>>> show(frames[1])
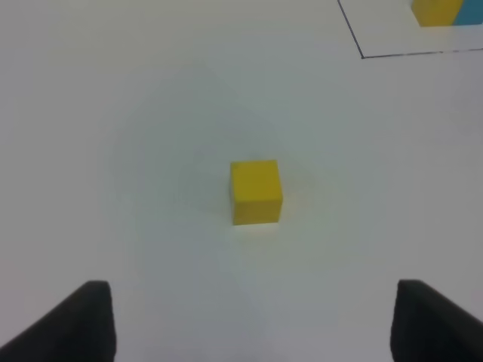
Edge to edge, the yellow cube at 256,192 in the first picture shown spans 4 cm.
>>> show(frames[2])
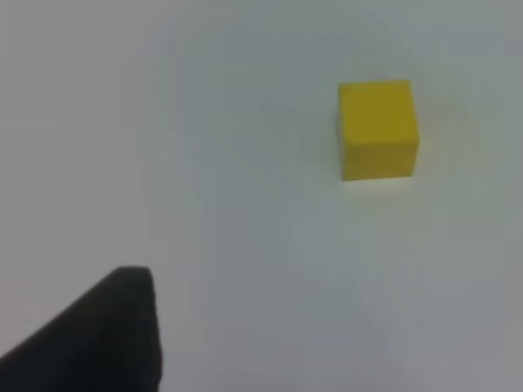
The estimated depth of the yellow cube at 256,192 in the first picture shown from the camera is 36 cm.
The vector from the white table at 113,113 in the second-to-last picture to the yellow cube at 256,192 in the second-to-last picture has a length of 18 cm.
